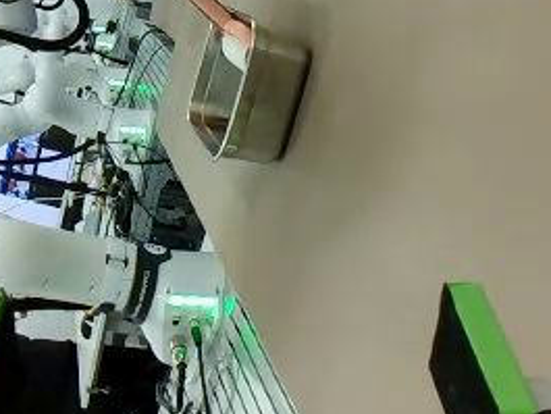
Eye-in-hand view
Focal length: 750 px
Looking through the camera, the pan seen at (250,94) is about 60.9 cm away.
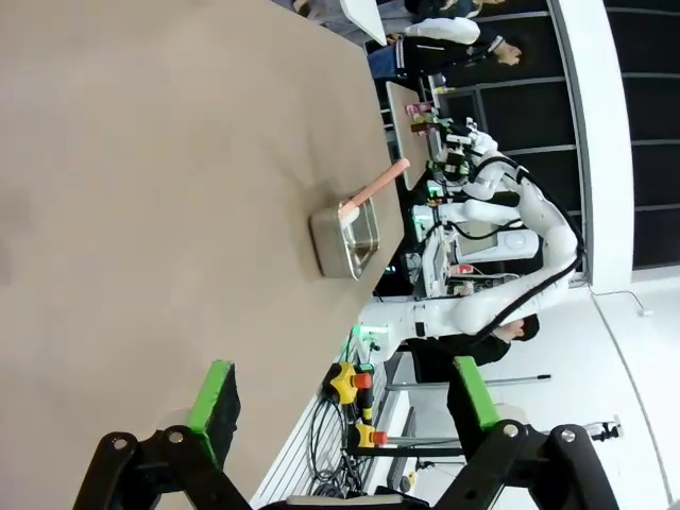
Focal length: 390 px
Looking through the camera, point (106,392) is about 23.9 cm away.
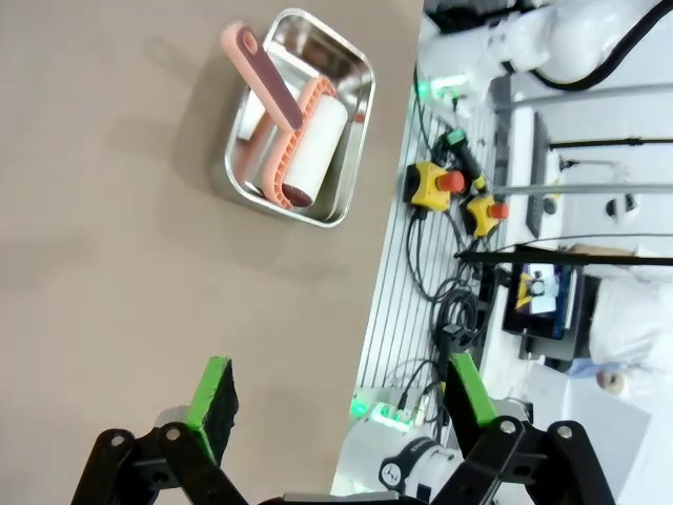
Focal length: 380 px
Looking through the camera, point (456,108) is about 79.3 cm away.
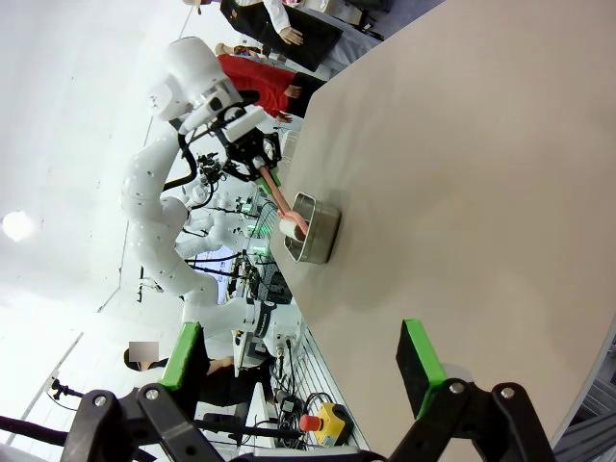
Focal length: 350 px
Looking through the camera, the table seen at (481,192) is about 30.2 cm away.
